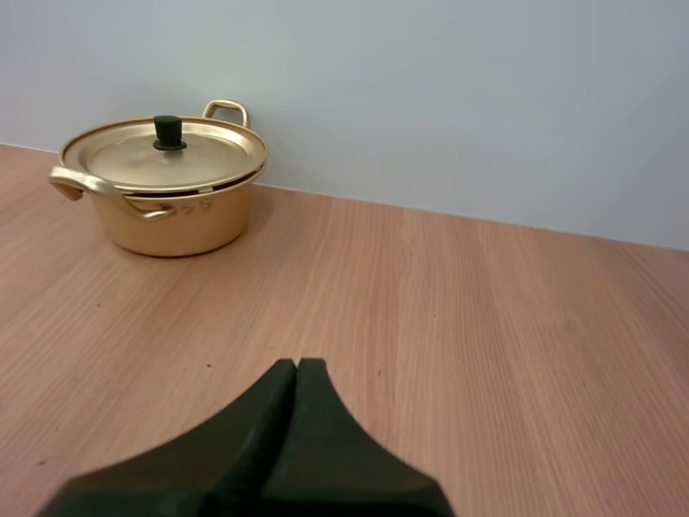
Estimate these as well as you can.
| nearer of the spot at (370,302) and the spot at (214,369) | spot at (214,369) |
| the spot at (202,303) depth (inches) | 13 |
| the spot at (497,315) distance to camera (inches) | 14 |
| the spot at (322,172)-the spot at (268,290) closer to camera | spot at (268,290) |
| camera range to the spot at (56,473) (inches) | 8 |
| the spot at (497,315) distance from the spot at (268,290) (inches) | 7 |
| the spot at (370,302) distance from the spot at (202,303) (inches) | 5 |
